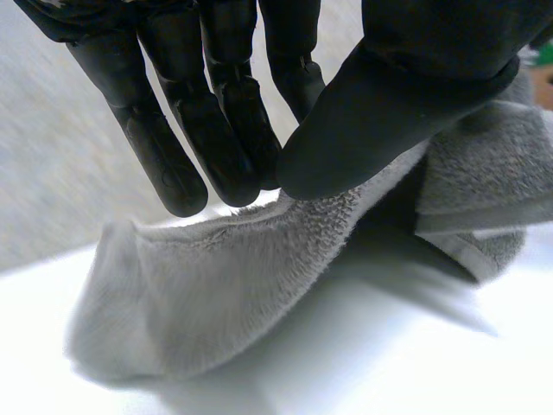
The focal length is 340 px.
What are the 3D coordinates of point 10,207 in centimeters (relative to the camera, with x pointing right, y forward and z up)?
(-42.8, 53.9, 0.5)

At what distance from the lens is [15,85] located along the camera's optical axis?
51.9 centimetres

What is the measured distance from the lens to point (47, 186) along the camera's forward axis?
1.835ft

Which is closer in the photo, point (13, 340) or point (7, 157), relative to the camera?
point (13, 340)

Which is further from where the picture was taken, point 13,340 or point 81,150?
point 81,150

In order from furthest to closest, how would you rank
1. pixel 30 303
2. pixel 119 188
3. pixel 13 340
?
pixel 119 188 > pixel 30 303 > pixel 13 340

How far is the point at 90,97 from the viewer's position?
569mm

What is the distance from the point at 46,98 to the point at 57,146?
0.08 m

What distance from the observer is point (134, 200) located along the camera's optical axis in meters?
0.63

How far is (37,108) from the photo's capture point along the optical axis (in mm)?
536

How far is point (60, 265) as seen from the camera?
1.918 ft

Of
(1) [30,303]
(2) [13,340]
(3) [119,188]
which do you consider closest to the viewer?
(2) [13,340]

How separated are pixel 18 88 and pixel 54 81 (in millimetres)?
51

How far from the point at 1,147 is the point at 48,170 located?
0.227 feet

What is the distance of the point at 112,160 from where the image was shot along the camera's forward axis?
1.970 feet

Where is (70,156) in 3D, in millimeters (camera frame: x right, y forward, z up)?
(-349, 568, 92)

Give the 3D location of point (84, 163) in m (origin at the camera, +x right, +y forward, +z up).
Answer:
(-0.332, 0.580, 0.080)

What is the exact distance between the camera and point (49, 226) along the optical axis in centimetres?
56.8

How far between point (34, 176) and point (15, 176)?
26mm

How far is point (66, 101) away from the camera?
1.817 ft

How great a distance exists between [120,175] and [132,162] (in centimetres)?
3.0

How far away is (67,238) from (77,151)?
15.0 cm
